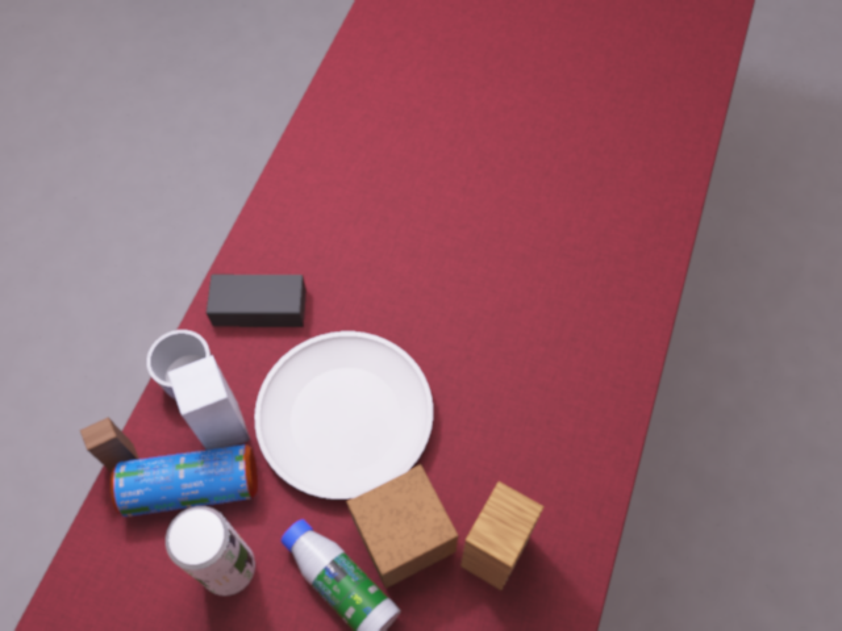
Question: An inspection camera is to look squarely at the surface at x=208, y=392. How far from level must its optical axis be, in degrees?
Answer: 90

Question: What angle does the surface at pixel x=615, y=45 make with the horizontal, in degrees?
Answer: 0

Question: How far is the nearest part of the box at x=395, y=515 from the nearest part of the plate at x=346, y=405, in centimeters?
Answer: 0.8

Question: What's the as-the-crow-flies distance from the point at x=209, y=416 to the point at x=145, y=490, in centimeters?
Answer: 9.9

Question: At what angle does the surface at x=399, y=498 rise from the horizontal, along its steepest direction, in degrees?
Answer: 0

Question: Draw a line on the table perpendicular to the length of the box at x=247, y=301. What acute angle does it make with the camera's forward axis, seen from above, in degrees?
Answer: 0

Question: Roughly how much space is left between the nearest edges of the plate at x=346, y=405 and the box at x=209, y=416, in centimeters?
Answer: 1.0

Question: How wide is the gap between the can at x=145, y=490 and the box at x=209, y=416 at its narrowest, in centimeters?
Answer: 0.4

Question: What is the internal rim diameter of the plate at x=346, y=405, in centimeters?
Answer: 17.4

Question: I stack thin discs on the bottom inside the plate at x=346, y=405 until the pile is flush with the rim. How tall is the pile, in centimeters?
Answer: 2.1

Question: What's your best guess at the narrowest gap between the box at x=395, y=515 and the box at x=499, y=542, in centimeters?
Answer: 1.1

